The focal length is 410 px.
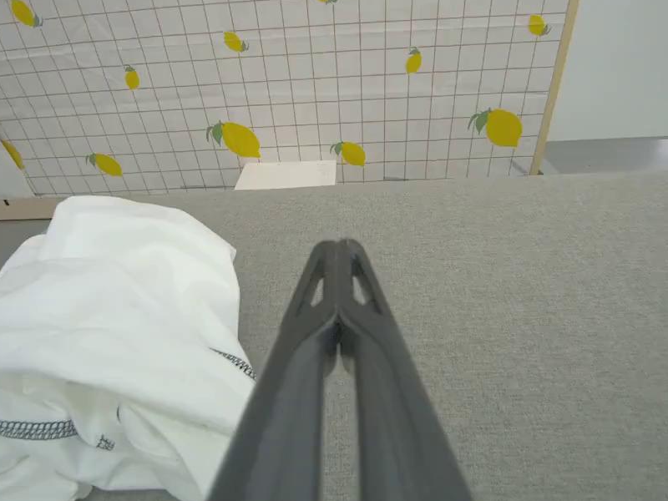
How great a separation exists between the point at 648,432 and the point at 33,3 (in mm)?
1025

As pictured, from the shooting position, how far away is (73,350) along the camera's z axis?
7.01 inches

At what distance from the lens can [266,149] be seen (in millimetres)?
890

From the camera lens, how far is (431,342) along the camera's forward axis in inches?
10.26

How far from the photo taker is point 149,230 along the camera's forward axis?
0.251m

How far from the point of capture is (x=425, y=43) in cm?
74.6

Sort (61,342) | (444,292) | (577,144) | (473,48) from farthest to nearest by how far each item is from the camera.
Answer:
(577,144) > (473,48) > (444,292) > (61,342)

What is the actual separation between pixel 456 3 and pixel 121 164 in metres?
0.777

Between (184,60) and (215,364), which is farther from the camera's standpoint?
(184,60)

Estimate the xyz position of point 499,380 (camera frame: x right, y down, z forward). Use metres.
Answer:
(0.093, 0.073, 0.238)

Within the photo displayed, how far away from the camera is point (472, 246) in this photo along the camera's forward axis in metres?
0.330

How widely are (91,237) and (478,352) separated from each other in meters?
0.240

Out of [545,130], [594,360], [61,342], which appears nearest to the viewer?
[61,342]

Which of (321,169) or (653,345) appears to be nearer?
(653,345)

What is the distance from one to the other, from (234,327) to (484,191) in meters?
0.276

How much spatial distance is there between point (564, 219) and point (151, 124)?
814mm

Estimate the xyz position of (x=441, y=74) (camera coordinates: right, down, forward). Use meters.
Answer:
(0.208, -0.341, 0.782)

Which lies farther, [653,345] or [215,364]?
[653,345]

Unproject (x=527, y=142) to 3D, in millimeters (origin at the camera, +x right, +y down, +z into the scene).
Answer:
(409, -230, 868)

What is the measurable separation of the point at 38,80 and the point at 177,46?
31.2 cm

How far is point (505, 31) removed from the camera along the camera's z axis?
0.729 metres

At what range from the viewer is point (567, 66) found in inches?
36.93

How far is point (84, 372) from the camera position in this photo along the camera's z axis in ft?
0.568
